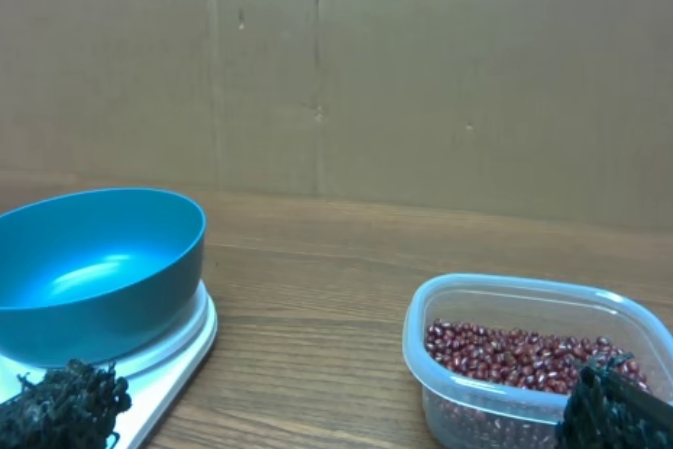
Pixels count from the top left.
Question: So is the blue bowl at (67, 280) left of the fingers, or right of them?
Answer: left

Question: I need to center on the white scale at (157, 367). Shift left or right?
Answer: left

Question: Advance the TCP 10 centimetres along its approach direction: would it remain short of the blue bowl at (67, 280)? Yes or no?
Answer: yes

